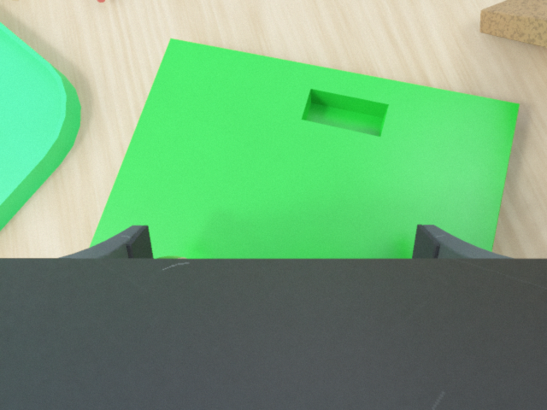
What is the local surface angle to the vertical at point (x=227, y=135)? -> 90°.
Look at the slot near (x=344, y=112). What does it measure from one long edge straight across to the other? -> 17 millimeters.
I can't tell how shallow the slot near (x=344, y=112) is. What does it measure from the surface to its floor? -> 14 millimeters.
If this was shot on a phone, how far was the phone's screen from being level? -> 14°.
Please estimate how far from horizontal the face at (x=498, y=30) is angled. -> 90°.
